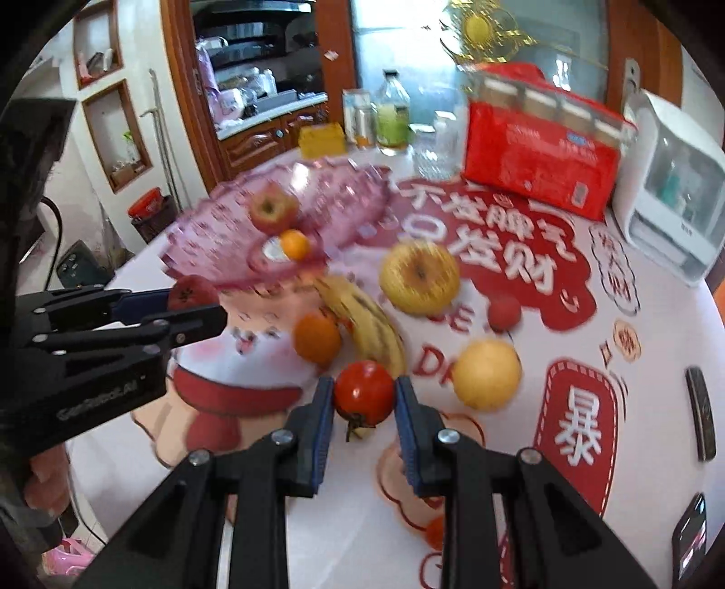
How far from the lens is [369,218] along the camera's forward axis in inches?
10.25

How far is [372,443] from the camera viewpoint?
0.183 meters

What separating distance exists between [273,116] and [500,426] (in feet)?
5.524

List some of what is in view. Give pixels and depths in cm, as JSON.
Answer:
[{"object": "tomato", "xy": [365, 393], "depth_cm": 10.2}, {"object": "pink tray", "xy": [218, 227], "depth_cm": 32.7}]

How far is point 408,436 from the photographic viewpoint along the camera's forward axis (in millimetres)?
82

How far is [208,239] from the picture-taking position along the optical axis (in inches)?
12.18

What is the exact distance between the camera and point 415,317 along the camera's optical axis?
25.2 cm

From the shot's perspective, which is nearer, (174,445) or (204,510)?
(204,510)

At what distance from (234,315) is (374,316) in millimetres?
154

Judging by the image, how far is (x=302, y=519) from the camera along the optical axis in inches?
5.83

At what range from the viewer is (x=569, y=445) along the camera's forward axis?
0.158 metres

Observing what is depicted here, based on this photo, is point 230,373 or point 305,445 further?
point 230,373

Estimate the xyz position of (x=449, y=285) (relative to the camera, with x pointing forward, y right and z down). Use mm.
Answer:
(219, 70, -22)

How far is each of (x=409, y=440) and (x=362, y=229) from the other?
186 mm

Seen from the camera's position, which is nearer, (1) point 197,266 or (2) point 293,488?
(2) point 293,488

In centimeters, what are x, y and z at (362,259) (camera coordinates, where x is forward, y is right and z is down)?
(30.9, -0.2, -5.9)

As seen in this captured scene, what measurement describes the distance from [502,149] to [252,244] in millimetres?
410

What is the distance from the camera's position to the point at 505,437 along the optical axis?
17.4 cm
